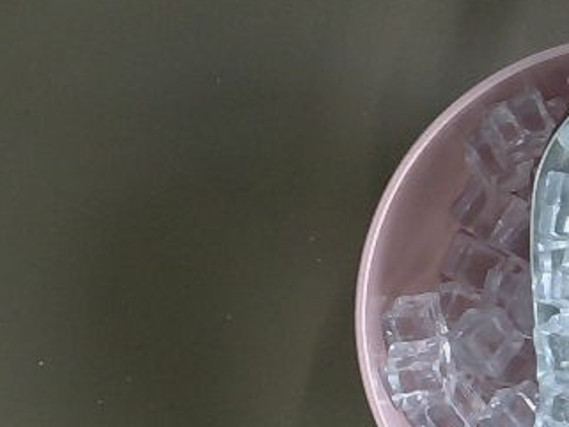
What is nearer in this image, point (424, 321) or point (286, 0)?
point (424, 321)

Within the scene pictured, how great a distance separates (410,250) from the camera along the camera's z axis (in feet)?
1.135

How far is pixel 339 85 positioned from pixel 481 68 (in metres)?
0.067

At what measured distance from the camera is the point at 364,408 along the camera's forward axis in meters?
0.378

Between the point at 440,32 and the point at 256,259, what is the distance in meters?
0.136

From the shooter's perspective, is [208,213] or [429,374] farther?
[208,213]

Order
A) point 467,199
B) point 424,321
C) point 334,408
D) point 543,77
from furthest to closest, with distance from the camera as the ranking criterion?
point 334,408 > point 467,199 > point 424,321 > point 543,77

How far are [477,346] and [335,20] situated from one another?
6.44 inches

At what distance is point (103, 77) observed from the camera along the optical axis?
38.6 cm

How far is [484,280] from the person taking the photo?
0.345 meters

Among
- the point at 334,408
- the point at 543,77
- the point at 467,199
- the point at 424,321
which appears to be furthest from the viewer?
the point at 334,408

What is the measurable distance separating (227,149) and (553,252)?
0.530 feet

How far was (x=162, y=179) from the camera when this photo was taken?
1.260 ft

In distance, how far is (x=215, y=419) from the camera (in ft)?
1.248

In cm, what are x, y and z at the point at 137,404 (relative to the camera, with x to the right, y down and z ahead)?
(-6.8, 8.9, 38.2)

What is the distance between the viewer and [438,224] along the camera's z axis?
0.358 metres

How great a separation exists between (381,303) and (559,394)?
78mm

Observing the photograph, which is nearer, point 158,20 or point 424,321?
point 424,321

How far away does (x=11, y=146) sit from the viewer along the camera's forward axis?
1.267 feet

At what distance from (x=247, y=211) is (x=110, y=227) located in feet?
0.204

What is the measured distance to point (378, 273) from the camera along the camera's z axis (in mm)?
309

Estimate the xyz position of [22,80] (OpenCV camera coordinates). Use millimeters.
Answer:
(-117, -59, 387)

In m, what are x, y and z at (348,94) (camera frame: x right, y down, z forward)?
(0.030, -0.055, 0.382)
